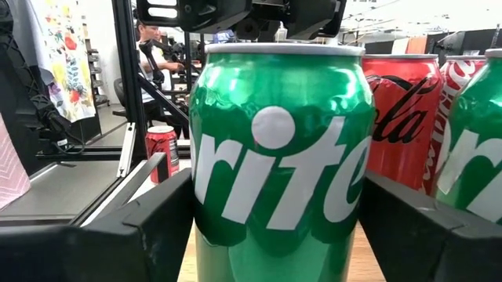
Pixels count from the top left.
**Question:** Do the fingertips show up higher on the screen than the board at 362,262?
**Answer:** Yes.

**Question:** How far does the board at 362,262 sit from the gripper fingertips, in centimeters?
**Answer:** The gap is 9.6 centimeters.

